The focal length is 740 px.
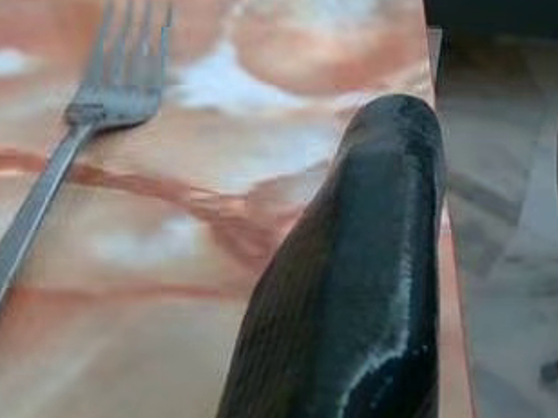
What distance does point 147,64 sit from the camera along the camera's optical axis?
9.34 inches

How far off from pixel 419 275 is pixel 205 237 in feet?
0.37

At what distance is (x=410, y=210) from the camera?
0.222 feet

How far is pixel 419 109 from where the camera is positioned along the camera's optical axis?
0.10m

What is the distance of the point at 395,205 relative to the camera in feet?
0.22

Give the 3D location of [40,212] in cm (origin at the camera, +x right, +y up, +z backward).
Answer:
(-5.3, 0.0, -17.6)

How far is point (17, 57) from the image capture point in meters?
0.24

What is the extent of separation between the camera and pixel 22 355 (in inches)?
5.67

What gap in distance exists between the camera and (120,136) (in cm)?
20.6

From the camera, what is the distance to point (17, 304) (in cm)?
15.5

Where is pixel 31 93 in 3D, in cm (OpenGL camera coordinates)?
(-7.2, 3.4, -22.5)

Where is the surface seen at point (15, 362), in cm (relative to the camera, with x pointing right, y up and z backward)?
(-4.7, -2.8, -14.3)

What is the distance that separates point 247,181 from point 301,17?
0.11m

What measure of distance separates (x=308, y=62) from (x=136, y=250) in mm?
104

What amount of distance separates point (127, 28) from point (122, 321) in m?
0.14

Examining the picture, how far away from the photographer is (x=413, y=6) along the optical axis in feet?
0.91
